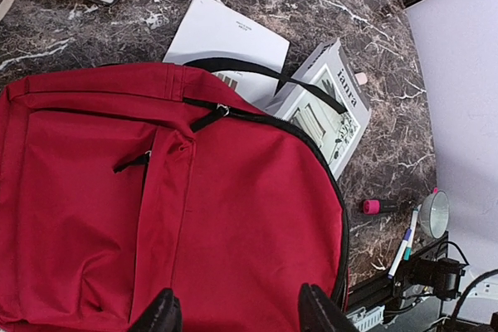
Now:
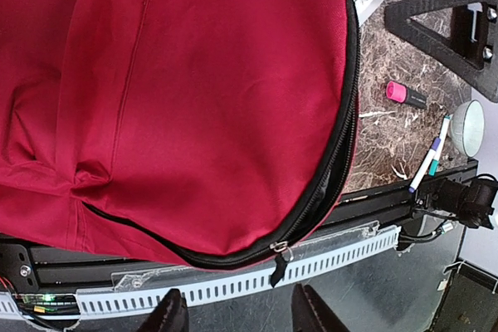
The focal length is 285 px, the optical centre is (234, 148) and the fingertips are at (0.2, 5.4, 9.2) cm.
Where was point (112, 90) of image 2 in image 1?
[166, 262]
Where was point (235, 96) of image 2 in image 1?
[266, 272]
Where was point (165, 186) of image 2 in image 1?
[217, 327]
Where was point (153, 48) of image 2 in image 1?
[196, 231]
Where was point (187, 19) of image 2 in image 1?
[224, 213]
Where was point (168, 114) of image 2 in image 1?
[214, 280]
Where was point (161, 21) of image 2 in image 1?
[201, 210]
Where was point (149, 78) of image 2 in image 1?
[195, 253]
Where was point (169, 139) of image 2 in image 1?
[216, 296]
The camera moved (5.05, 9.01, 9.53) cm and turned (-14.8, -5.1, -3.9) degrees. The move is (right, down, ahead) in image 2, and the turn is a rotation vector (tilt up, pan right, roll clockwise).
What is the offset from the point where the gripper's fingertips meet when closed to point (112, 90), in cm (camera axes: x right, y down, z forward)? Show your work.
Match in image 1: (166, 262)
Lens distortion: too large to triangulate
Depth ≈ 22.6 cm
Right of the camera ≈ -10.5 cm
Down from the camera ≈ -5.0 cm
Offset = (right, down, depth) - fingertips = (-10.5, -5.0, 22.6) - (0.2, 5.4, 9.2) = (-10.7, -10.4, 13.4) cm
Would the fingertips close on that exact spot? no
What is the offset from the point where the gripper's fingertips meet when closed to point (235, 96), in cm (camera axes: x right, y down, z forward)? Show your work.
Match in image 1: (266, 272)
Lens distortion: too large to triangulate
Depth ≈ 19.1 cm
Right of the camera = (x - centre x) * depth / focal length = (235 - 234) * 19.1 / 285 = 0.1 cm
Down from the camera = (y - centre y) * depth / focal length = (96 - 148) * 19.1 / 285 = -3.5 cm
Offset = (right, down, depth) - fingertips = (0.1, -3.5, 19.1) - (0.2, 5.4, 9.2) = (-0.1, -8.9, 9.9) cm
Would the fingertips close on that exact spot? no
